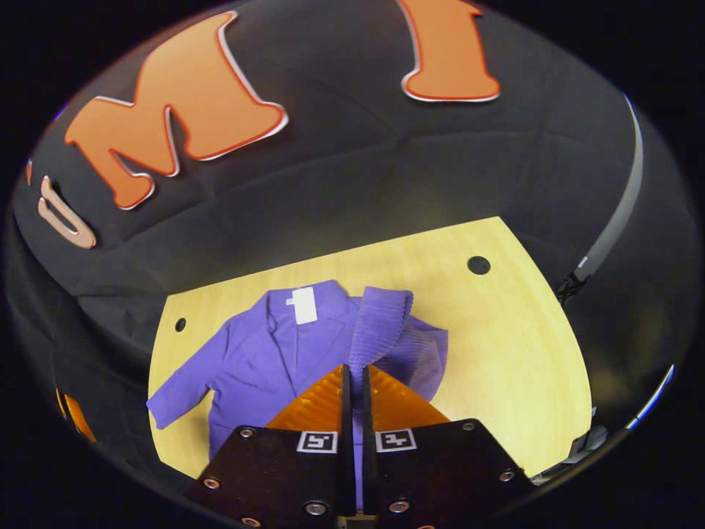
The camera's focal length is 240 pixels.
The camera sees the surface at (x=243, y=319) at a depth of 528 millimetres.
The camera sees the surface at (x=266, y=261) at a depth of 568 millimetres.
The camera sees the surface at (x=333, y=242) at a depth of 546 millimetres.
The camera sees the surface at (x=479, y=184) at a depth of 417 millimetres.
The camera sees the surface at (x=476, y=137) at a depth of 299 millimetres.
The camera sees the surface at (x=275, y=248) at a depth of 523 millimetres.
